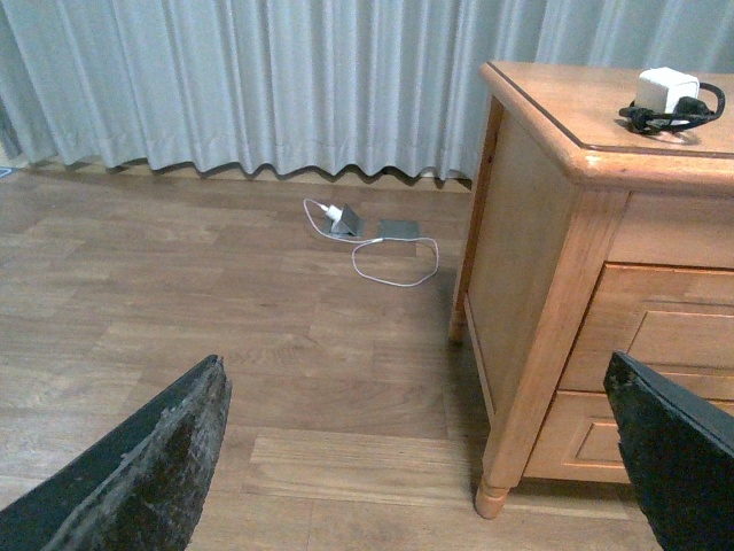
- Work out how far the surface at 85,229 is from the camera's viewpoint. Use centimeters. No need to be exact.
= 130
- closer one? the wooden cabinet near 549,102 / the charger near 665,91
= charger
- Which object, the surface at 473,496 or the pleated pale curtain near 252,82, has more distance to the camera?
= pleated pale curtain near 252,82
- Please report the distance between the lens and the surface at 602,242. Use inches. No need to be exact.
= 14
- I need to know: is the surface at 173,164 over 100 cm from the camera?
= yes
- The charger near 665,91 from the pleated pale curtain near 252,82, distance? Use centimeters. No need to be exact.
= 137
